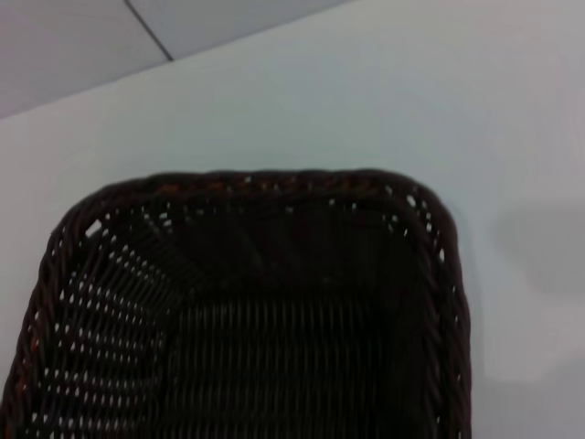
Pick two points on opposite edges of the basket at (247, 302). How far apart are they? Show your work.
True span ≈ 21.0 cm
Edge pixels: (28, 304), (467, 304)
Apparent span = 467 - 28 = 439 px
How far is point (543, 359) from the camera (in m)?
0.299
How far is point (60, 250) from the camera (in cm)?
28.6
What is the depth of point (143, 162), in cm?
43.7
